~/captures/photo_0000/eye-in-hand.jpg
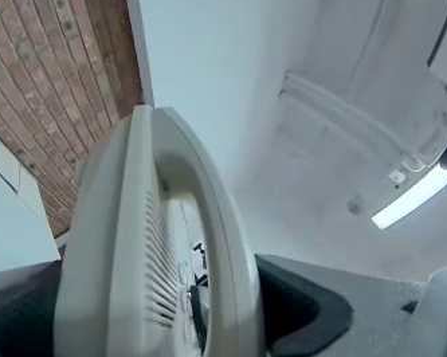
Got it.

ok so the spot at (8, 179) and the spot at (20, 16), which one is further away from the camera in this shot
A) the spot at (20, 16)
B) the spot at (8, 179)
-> B)
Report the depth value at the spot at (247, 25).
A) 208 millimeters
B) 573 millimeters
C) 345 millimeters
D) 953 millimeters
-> D)
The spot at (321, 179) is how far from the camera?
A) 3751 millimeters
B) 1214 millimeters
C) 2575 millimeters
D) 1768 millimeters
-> C)
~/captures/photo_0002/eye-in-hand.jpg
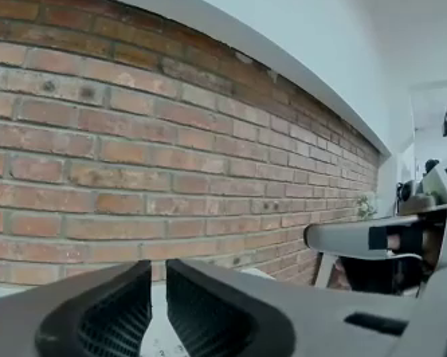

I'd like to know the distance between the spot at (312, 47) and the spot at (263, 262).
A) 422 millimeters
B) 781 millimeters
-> B)
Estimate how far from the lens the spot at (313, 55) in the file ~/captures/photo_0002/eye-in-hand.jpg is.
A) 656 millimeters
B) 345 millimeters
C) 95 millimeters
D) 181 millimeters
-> A)
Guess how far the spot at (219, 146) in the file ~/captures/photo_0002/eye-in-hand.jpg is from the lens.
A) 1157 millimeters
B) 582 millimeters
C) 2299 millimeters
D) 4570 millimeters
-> B)
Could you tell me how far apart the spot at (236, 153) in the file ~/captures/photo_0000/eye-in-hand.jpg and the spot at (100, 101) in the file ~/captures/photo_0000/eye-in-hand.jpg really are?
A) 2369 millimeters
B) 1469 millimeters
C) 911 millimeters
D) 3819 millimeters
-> B)
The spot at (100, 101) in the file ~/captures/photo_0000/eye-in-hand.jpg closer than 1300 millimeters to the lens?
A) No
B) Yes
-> B)
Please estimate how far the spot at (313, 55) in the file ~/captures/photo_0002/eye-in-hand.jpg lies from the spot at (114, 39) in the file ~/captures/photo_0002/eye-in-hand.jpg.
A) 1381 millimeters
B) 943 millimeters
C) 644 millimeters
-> C)
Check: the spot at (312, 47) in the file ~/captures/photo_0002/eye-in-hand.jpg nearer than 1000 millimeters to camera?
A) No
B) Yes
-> B)
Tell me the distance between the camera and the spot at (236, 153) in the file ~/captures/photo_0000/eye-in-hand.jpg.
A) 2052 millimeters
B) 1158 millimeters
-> A)
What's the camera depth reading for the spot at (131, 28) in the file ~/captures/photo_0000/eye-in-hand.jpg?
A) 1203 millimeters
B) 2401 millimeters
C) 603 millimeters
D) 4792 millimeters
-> C)
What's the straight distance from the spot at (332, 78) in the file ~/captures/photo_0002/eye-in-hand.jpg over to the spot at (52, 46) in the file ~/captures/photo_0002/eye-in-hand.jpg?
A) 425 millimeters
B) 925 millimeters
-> B)
